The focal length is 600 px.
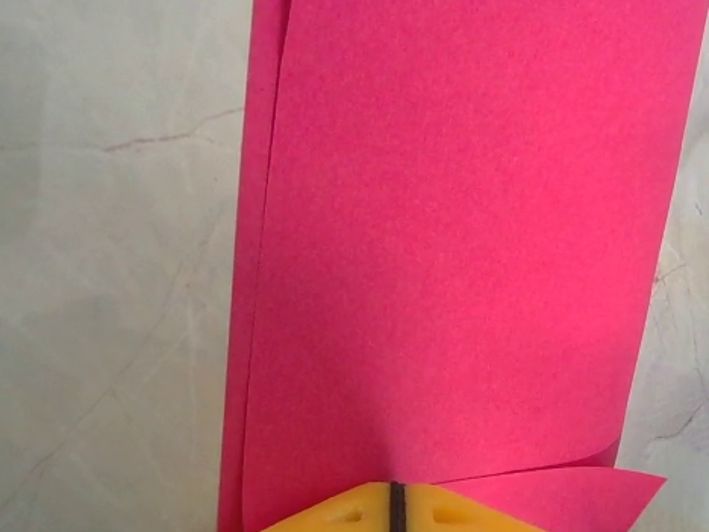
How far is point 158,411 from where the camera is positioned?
0.07 metres

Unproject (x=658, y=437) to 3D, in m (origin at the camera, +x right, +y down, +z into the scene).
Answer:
(0.080, 0.045, 0.150)

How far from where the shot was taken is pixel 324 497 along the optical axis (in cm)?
8.5

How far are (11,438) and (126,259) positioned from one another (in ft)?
0.07

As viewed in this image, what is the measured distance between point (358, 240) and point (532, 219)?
0.04 m

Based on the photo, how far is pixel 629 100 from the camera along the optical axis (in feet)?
0.37

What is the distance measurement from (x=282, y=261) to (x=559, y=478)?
3.21 inches

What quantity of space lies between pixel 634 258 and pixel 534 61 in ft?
0.17

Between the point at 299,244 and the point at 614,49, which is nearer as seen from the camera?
the point at 299,244

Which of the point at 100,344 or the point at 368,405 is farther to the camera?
the point at 368,405

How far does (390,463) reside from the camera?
0.300 ft

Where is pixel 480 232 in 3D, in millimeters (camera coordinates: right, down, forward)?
(20, -5, 95)

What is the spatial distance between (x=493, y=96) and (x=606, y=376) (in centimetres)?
6.8

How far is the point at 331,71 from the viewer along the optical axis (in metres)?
0.07

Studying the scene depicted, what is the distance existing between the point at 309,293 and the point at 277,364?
10 millimetres

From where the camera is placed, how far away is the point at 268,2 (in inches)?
2.71

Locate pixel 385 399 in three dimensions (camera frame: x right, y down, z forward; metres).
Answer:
(0.005, 0.020, 0.089)

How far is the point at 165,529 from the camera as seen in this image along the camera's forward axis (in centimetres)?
7.1

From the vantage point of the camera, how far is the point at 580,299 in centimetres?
11.3

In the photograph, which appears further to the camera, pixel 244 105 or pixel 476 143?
pixel 476 143

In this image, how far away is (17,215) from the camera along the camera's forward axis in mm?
58
